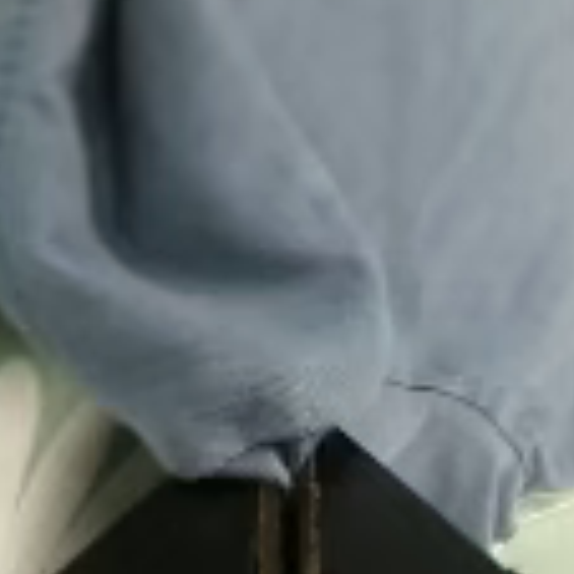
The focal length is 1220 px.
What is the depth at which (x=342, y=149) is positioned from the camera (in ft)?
0.792

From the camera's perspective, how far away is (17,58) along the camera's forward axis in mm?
166

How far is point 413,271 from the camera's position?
273 millimetres

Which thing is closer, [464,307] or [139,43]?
[139,43]

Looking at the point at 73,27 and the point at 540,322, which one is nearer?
the point at 73,27

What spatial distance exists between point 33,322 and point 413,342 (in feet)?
0.414

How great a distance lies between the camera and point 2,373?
18.5 centimetres

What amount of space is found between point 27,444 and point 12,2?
0.070 metres

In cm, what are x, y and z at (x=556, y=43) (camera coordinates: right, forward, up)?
(6.4, 28.9, 5.8)

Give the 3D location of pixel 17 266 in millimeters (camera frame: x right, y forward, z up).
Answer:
(-38, 172, 3)

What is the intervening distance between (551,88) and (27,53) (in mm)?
162

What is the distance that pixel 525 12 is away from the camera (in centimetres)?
27.4

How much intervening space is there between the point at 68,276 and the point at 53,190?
13mm

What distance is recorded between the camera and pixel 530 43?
28.0 centimetres

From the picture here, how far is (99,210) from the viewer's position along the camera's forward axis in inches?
7.38

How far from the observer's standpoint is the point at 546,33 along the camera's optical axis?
28.4 centimetres

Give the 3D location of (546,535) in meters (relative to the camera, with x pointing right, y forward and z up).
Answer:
(0.080, 0.376, -0.077)

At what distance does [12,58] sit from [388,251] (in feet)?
0.383

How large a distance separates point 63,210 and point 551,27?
153mm

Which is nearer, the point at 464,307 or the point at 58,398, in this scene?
the point at 58,398

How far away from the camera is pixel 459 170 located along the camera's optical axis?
0.902 feet
